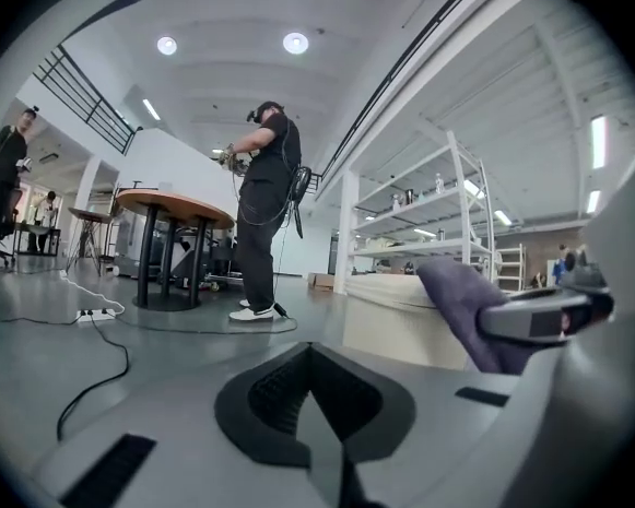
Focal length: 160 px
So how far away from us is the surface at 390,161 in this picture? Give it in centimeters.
approx. 285.6 cm
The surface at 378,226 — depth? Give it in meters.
approx. 2.414 m
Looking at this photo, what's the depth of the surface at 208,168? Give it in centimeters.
approx. 309.0 cm
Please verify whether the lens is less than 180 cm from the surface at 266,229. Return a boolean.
true
